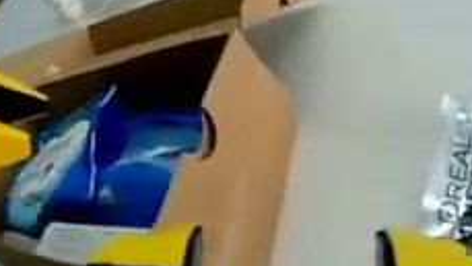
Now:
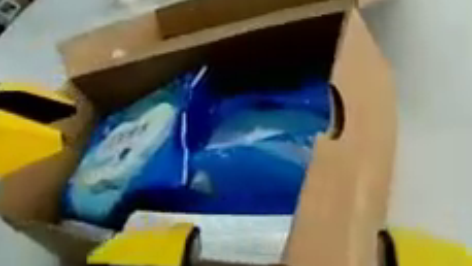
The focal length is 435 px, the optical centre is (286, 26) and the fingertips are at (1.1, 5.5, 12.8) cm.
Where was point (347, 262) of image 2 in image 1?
out of view
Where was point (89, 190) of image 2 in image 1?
[22, 202]
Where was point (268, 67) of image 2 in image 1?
[171, 85]
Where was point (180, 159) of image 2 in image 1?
[88, 174]
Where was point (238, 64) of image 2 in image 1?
[145, 83]
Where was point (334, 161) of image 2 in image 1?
[202, 181]
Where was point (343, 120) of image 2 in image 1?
[214, 141]
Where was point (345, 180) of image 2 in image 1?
[216, 198]
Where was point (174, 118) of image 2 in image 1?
[86, 136]
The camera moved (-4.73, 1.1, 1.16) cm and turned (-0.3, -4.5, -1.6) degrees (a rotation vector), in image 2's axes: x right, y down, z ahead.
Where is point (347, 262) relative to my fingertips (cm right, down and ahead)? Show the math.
Same point in image 1: out of view, so can't triangulate
Depth ≈ 16.7 cm
Right of the camera ≈ 2.6 cm
Down from the camera ≈ 10.2 cm
From the fingertips = (right, down, depth) - fingertips = (2.6, 10.2, 16.7) - (1.1, 5.5, 12.8) = (1.5, 4.7, 3.9) cm
Between the fingers? no
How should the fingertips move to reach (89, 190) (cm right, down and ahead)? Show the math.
Same point in image 1: (22, 202)
Lens distortion: too large to triangulate
Depth ≈ 30.3 cm
Right of the camera ≈ -15.7 cm
Down from the camera ≈ 13.0 cm
From the fingertips = (right, down, depth) - fingertips = (-15.7, 13.0, 30.3) - (1.1, 5.5, 12.8) = (-16.8, 7.5, 17.5) cm
Between the fingers? no
